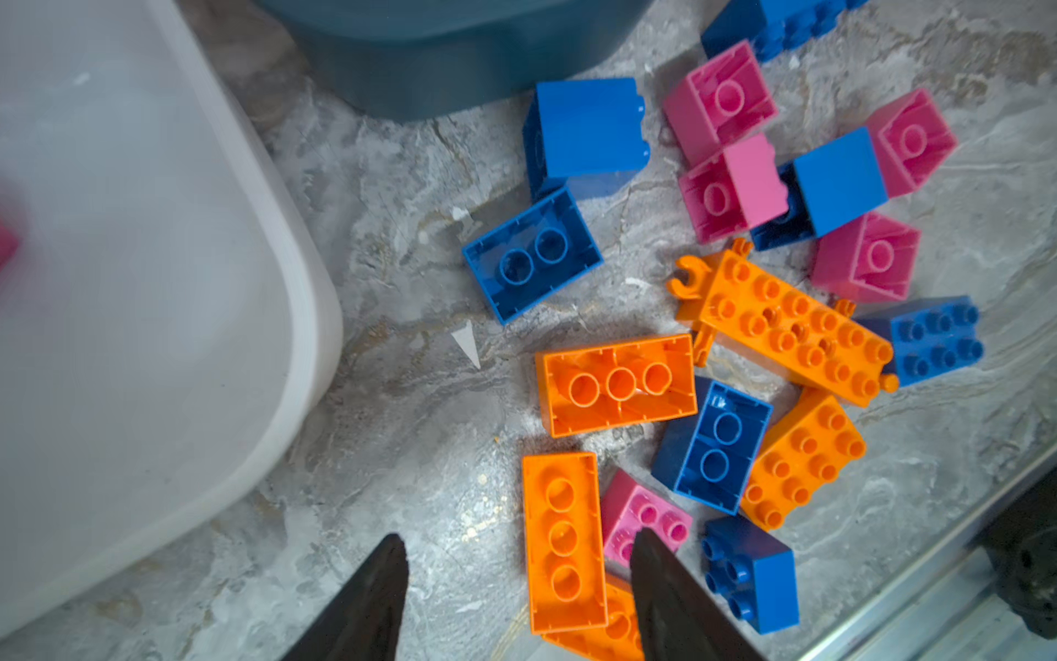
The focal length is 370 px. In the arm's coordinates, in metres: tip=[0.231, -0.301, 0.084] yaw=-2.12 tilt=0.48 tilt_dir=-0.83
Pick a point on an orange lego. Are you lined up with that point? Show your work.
Orange lego: pixel (607, 386)
Where the gripper would land: (489, 460)
Error right in the picture: about 0.047 m
Error up in the picture: about 0.032 m
Picture right, in the arm's axes = (cos(yaw), sin(yaw)) = (cos(-2.12), sin(-2.12)) = (-0.522, -0.853)
Picture up, in the arm's axes = (-sin(yaw), cos(yaw)) = (0.853, -0.522)
Move = error right * picture right + error up * picture up = 0.047 * (-0.522, -0.853) + 0.032 * (0.853, -0.522) = (0.003, -0.057) m
Goal = tip + move = (0.231, -0.301) + (0.003, -0.057) = (0.234, -0.358) m
Length of the move = sqrt(0.003^2 + (-0.057)^2) = 0.057 m
Lined up (within 0.02 m)? 0.057 >= 0.02, so no
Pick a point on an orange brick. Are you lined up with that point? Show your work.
Orange brick: pixel (743, 308)
Where the gripper would land: (489, 460)
Error right in the picture: about 0.110 m
Error up in the picture: about 0.064 m
Picture right, in the arm's axes = (cos(yaw), sin(yaw)) = (cos(-2.12), sin(-2.12)) = (-0.522, -0.853)
Picture up, in the arm's axes = (-sin(yaw), cos(yaw)) = (0.853, -0.522)
Move = error right * picture right + error up * picture up = 0.110 * (-0.522, -0.853) + 0.064 * (0.853, -0.522) = (-0.003, -0.127) m
Goal = tip + move = (0.231, -0.301) + (-0.003, -0.127) = (0.228, -0.428) m
Length of the move = sqrt((-0.003)^2 + (-0.127)^2) = 0.127 m
Lined up (within 0.02 m)? 0.127 >= 0.02, so no
